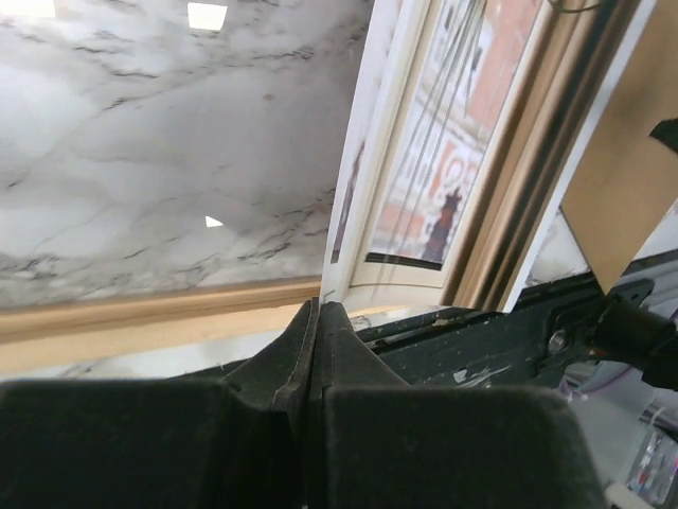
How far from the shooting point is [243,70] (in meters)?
0.193

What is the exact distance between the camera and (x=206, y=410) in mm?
32

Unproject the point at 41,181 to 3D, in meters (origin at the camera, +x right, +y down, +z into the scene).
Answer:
(-0.124, -0.032, 0.170)

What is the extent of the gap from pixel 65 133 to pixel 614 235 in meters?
0.469

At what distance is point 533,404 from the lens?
0.109 feet

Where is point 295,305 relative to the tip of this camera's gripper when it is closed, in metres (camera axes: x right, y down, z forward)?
(-0.022, 0.009, 0.100)

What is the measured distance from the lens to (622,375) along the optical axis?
57.7 cm

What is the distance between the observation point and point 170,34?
17.4 cm

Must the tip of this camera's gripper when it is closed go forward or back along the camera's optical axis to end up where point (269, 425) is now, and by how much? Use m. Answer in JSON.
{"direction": "back", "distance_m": 0.105}

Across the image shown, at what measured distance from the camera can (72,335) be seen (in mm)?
194

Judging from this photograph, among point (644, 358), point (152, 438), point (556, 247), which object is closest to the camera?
point (152, 438)

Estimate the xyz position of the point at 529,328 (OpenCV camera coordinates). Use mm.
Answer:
(186, 68, 409)

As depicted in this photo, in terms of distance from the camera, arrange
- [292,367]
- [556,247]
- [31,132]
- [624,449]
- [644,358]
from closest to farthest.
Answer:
[292,367] < [31,132] < [556,247] < [644,358] < [624,449]

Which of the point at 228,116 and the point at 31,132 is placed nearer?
the point at 31,132

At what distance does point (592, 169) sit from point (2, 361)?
16.90 inches

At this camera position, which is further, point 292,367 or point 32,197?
point 32,197

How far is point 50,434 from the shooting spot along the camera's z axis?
3.1 centimetres

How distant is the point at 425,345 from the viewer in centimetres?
33.7

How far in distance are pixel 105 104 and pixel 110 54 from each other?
20 mm

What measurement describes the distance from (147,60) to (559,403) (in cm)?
19.7

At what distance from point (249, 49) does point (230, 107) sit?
0.028m

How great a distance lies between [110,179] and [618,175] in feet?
1.363

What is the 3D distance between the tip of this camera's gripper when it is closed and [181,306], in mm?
100

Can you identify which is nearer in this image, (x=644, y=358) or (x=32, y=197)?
(x=32, y=197)

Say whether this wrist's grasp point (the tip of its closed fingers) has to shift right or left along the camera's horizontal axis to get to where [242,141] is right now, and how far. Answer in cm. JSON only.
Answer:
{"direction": "left", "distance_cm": 4.3}

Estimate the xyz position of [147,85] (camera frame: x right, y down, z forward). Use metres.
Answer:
(-0.083, -0.075, 0.177)

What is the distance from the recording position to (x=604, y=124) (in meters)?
0.344
